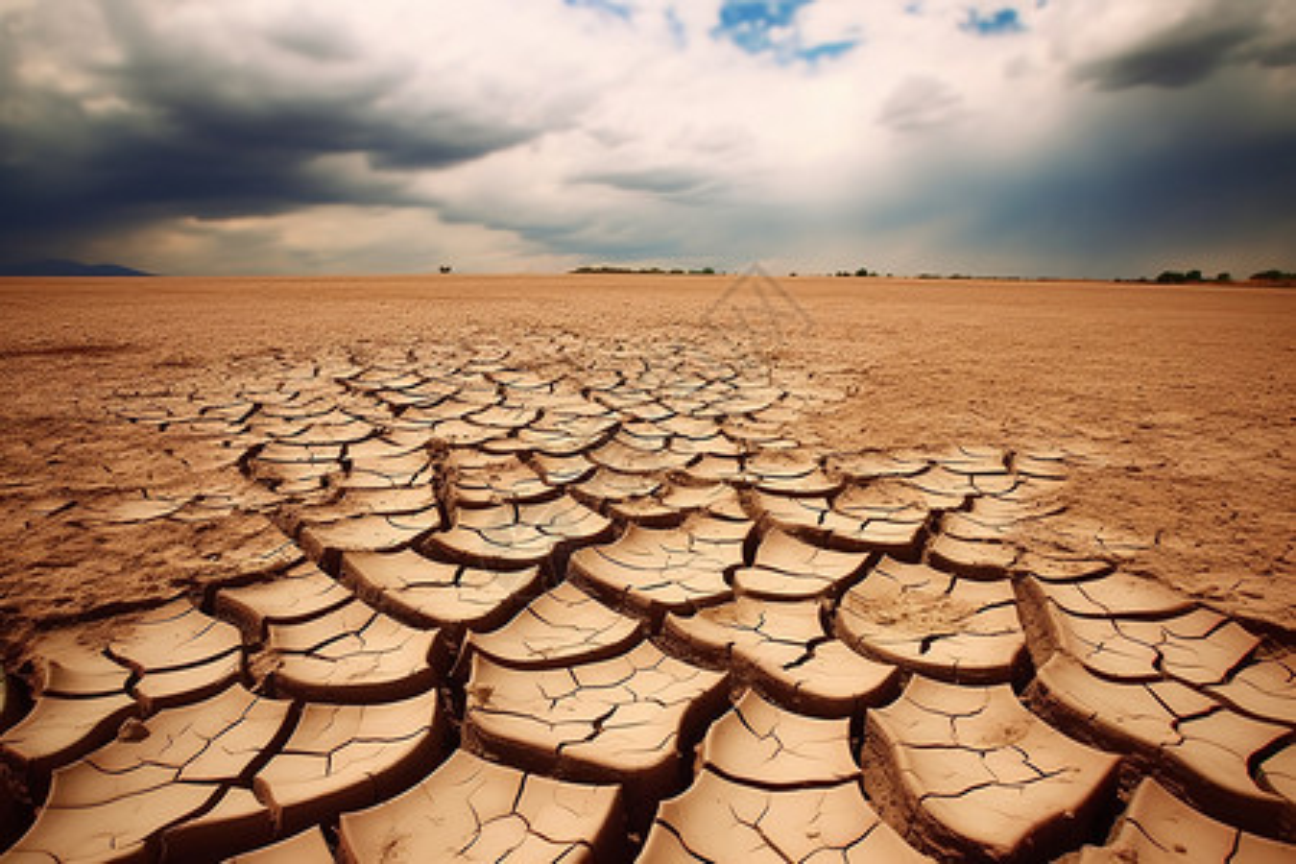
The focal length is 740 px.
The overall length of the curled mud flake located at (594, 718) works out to 230 mm.
